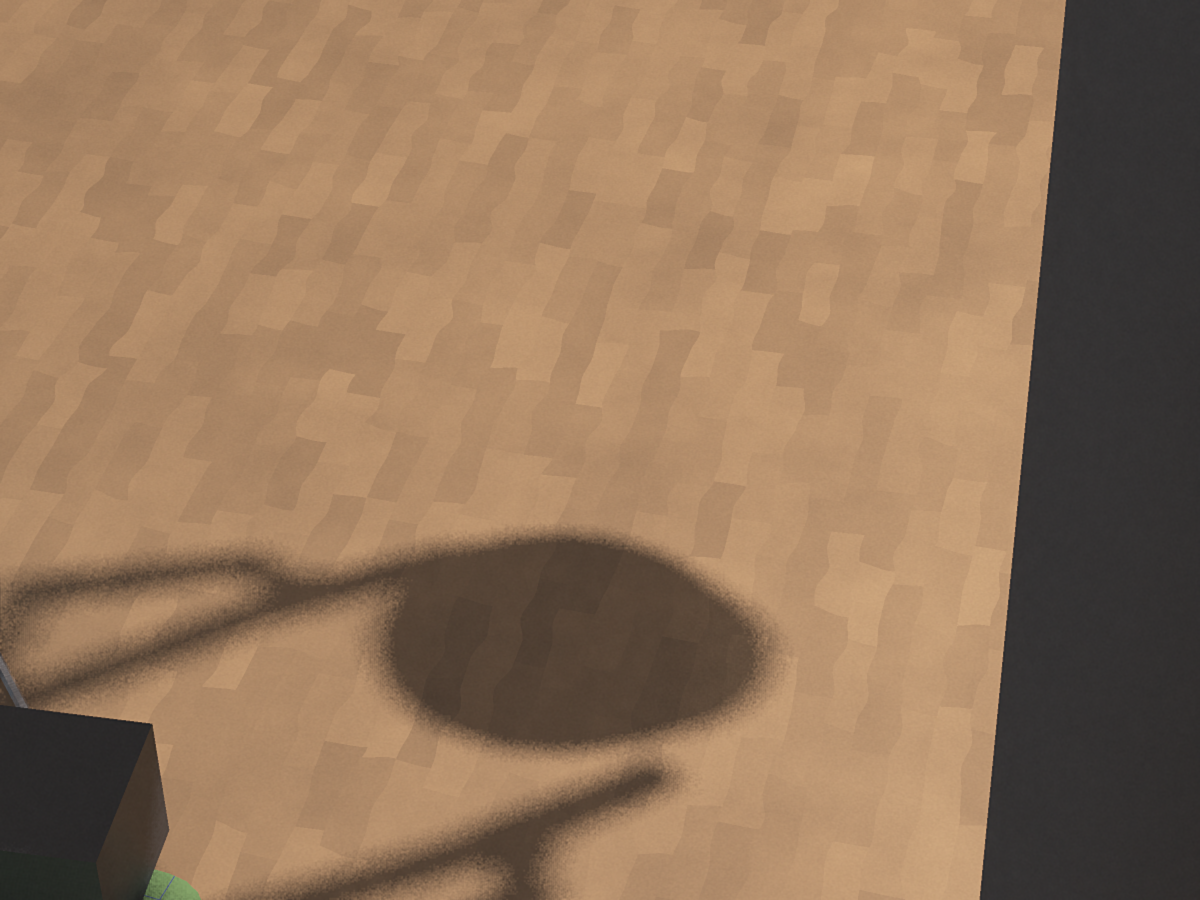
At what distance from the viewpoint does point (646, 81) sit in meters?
1.012

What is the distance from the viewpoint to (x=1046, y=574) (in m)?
0.296

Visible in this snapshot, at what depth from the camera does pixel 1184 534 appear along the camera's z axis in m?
0.271

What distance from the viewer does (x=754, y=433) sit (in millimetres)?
856

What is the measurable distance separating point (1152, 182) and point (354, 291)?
0.686 m

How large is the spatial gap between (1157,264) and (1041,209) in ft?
2.334

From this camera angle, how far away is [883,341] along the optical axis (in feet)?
2.926

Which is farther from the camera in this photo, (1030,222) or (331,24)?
(331,24)

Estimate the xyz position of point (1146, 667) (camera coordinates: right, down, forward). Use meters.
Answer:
(0.059, 0.023, 0.290)

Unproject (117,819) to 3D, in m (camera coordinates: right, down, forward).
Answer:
(-0.121, 0.093, 0.681)

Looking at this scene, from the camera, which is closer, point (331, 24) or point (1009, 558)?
point (1009, 558)

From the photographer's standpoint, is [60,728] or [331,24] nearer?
[60,728]

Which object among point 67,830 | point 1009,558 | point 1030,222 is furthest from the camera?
point 1030,222

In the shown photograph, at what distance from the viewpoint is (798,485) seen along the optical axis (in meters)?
0.837

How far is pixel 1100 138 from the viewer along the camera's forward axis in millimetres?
246

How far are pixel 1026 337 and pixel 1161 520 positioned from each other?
0.628m

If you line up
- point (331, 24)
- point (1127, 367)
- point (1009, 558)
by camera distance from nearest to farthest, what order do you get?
point (1127, 367) < point (1009, 558) < point (331, 24)

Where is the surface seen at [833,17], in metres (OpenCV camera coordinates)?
(0.090, -0.167, 1.046)

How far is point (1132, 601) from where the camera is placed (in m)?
0.284

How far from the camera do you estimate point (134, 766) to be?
2.267 feet

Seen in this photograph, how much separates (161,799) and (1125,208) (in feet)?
1.682

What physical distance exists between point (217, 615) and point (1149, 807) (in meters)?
0.516

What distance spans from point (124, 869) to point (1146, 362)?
1.578 feet
